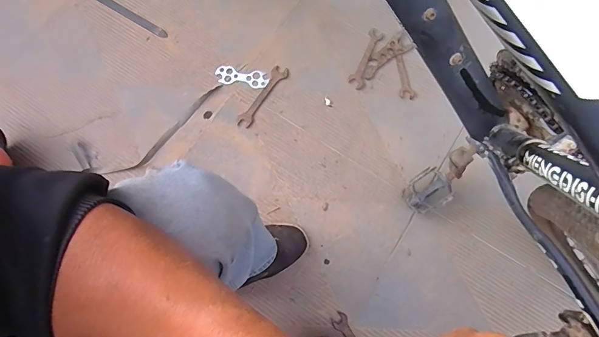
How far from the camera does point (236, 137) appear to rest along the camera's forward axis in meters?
0.795

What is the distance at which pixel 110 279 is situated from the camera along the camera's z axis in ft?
0.584

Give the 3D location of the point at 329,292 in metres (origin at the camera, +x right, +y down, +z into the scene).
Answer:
(0.062, 0.255, 0.720)

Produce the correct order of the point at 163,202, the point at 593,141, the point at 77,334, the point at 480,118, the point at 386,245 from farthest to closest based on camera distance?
the point at 386,245 → the point at 480,118 → the point at 163,202 → the point at 77,334 → the point at 593,141

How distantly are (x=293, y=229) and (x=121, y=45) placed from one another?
24.60 inches

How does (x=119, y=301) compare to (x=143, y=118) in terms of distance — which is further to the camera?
(x=143, y=118)

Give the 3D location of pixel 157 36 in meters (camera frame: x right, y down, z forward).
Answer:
(-0.350, -0.324, 0.862)

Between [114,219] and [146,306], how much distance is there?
55 millimetres

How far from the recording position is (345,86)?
2.692 feet

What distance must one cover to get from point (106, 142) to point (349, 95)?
1.901 feet

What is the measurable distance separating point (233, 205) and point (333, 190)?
1.573 ft

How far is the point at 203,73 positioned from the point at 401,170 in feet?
1.681

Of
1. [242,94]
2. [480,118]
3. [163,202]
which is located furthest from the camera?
[242,94]

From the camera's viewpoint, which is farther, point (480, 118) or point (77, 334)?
point (480, 118)

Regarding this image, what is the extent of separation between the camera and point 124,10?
89.4cm

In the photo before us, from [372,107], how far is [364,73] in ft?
0.292

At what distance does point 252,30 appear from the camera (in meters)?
0.882

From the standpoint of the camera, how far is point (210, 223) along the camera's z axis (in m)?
0.275

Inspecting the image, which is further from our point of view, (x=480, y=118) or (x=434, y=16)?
(x=480, y=118)

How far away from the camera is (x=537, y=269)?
28.50 inches

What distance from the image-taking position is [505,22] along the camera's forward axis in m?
0.158

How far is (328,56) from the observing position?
2.794ft

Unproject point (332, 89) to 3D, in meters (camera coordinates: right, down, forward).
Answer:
(0.076, -0.184, 0.819)
